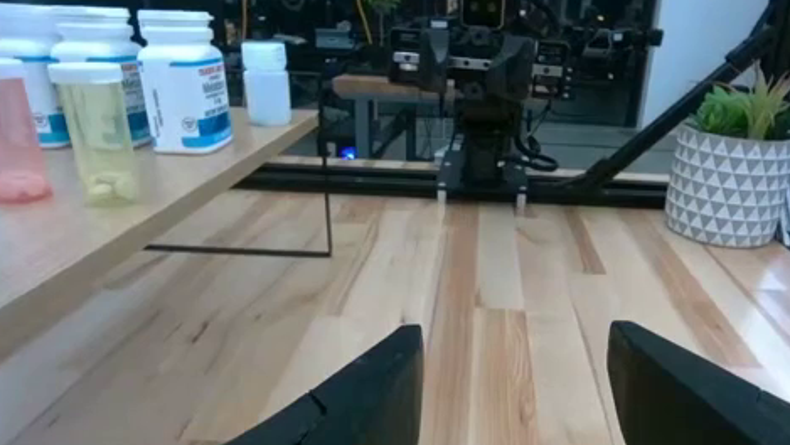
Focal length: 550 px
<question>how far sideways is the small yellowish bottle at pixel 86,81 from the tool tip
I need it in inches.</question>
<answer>6.7 to the left</answer>
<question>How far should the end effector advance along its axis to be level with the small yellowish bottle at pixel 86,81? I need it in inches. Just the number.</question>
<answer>5.6</answer>
